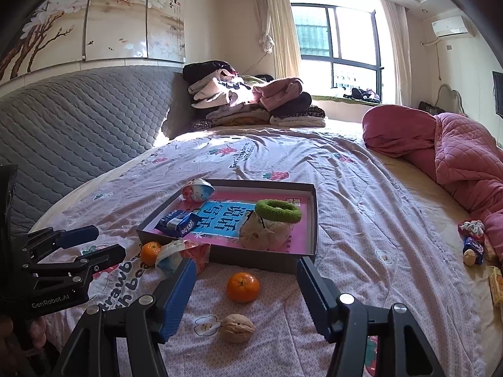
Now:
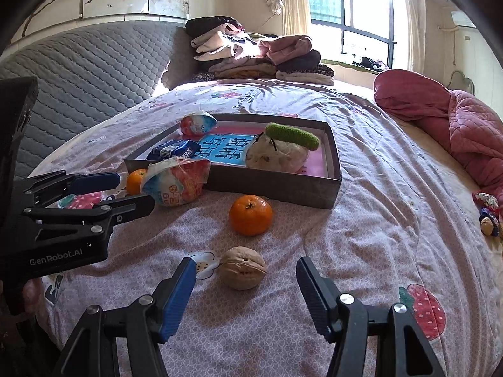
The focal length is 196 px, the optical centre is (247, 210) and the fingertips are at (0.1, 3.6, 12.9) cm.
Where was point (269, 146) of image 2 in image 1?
[259, 224]
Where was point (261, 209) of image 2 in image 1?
[250, 285]
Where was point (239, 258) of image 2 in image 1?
[233, 323]
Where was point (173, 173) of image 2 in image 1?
[181, 255]
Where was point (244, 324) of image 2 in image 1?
[239, 365]
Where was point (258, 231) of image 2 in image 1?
[249, 300]
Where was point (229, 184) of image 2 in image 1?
[226, 259]
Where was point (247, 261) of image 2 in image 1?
[240, 324]
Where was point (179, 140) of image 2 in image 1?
[183, 211]
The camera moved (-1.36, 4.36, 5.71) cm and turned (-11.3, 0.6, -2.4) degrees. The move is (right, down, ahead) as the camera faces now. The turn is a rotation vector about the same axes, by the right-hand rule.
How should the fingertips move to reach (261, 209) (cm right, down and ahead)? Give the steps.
Same point in image 1: (250, 285)
Lens distortion: too large to triangulate
Estimated depth ≈ 16.9 cm
Right of the camera = (x − centre x) × depth / focal length = (261 − 247) × 16.9 / 196 = 1.2 cm
Down from the camera = (y − centre y) × depth / focal length = (209 − 210) × 16.9 / 196 = -0.1 cm
Offset = (right, down, depth) − fingertips = (1.2, -0.1, 16.9) − (0.1, 3.6, 12.9) = (1.1, -3.7, 4.0) cm
Between the fingers? no
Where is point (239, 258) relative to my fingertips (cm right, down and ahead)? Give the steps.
Same point in image 1: (233, 323)
Lens distortion: too large to triangulate
Estimated depth ≈ 13.6 cm
Right of the camera = (x − centre x) × depth / focal length = (239 − 247) × 13.6 / 196 = -0.6 cm
Down from the camera = (y − centre y) × depth / focal length = (258 − 210) × 13.6 / 196 = 3.3 cm
Offset = (right, down, depth) − fingertips = (-0.6, 3.3, 13.6) − (0.1, 3.6, 12.9) = (-0.7, -0.3, 0.7) cm
Between the fingers? maybe
